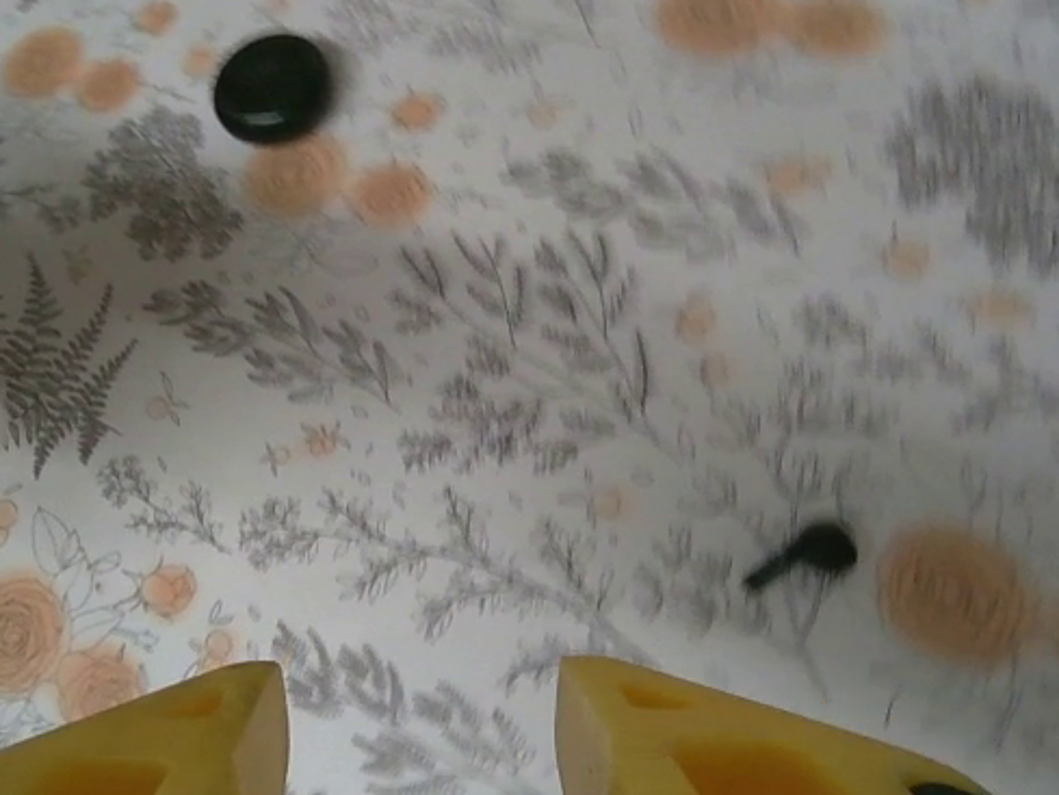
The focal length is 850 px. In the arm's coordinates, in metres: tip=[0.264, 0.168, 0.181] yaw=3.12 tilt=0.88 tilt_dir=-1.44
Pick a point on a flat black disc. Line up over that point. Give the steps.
Flat black disc: at (271, 87)
Where the gripper would land: (526, 733)
Gap right in the image ~ -0.078 m
Gap up in the image ~ 0.229 m
Image right, in the arm's axes = (cos(yaw), sin(yaw)) = (cos(3.12), sin(3.12)) = (-1.000, 0.022)
Image up, in the arm's axes = (-sin(yaw), cos(yaw)) = (-0.022, -1.000)
Move = gap right * image right + gap up * image up = -0.078 * (-1.000, 0.022) + 0.229 * (-0.022, -1.000) = (0.073, -0.231) m
Target = tip + move = (0.264, 0.168) + (0.073, -0.231) = (0.337, -0.063) m
Length of the move = sqrt(0.073**2 + (-0.231)**2) = 0.242 m
Lined up before moving (within 0.02 m)? 0.242 >= 0.02, so no
